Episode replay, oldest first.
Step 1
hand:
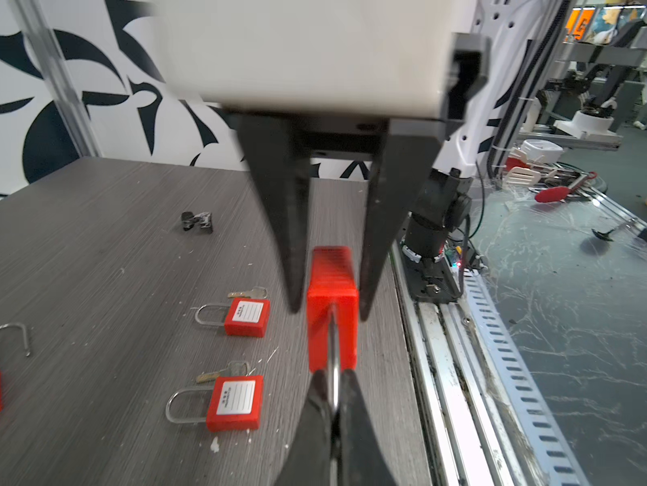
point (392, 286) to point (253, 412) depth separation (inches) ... 6
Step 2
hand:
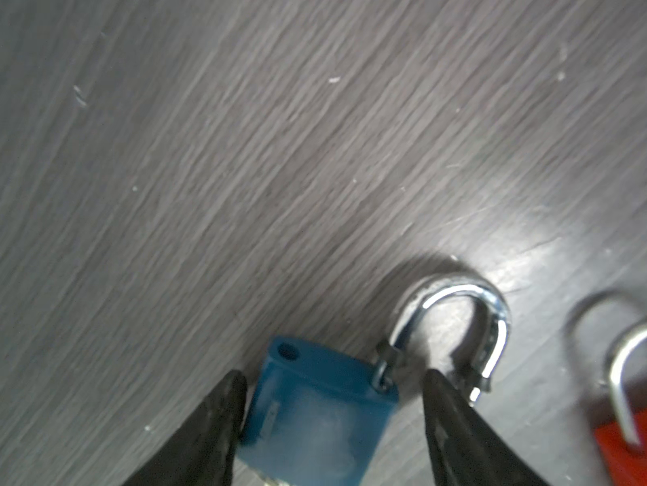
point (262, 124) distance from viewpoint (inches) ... 3
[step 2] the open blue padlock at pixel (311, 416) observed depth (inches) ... 3
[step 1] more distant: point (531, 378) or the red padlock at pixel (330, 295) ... point (531, 378)
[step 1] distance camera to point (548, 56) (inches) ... 20
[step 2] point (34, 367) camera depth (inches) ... 4
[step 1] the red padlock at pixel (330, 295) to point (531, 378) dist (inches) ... 13
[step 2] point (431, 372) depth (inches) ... 4
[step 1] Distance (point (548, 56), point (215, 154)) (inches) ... 30
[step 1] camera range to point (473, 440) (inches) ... 10
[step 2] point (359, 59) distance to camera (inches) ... 3
